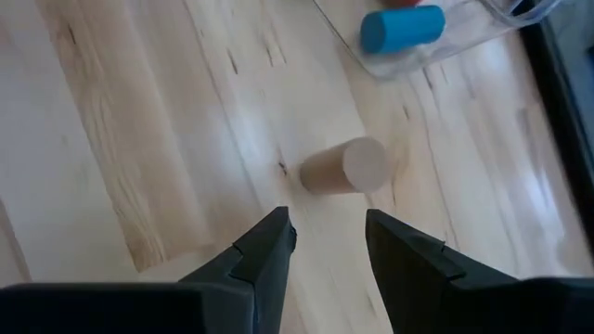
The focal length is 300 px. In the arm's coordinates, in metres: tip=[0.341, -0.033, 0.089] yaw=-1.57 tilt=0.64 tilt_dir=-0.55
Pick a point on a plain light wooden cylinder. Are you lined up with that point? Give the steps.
Plain light wooden cylinder: pixel (345, 170)
Going straight down, the gripper lands at: (265, 219)
Offset right in the picture ≈ 0.026 m
Offset up in the picture ≈ 0.025 m
Picture right, in the arm's axes = (cos(yaw), sin(yaw)) = (cos(-1.57), sin(-1.57)) = (0.001, -1.000)
Picture up, in the arm's axes = (-sin(yaw), cos(yaw)) = (1.000, 0.001)
Move = offset right × picture right + offset up × picture up = 0.026 × (0.001, -1.000) + 0.025 × (1.000, 0.001) = (0.025, -0.026) m
New position = tip + move = (0.341, -0.033) + (0.025, -0.026) = (0.366, -0.059) m
Distance to move = √(0.025² + (-0.026)²) = 0.036 m
Lined up (within 0.02 m)? 0.036 ≥ 0.02, so no
